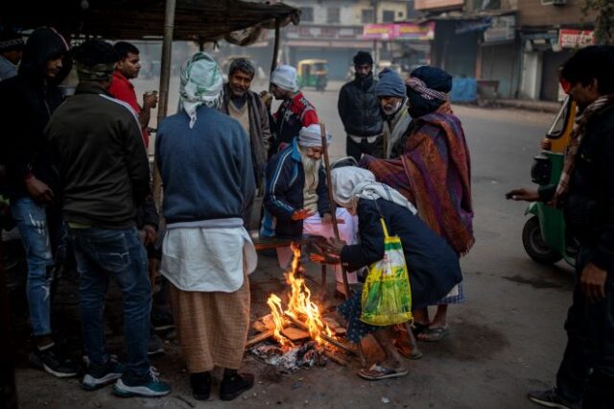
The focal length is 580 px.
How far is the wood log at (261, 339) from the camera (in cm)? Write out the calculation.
Edges: (245, 345), (273, 332)
True span ≈ 22.7 cm
Span in the image = √((273 − 245)² + (345 − 332)²) = 31 px
Distance = focal length × true span / span in the image = 580 × 22.7 / 31 = 424.7 cm
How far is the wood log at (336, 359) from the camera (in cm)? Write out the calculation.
Edges: (324, 351), (345, 366)
True span ≈ 18.2 cm
Span in the image = √((345 − 324)² + (366 − 351)²) = 26 px
Distance = focal length × true span / span in the image = 580 × 18.2 / 26 = 406.0 cm
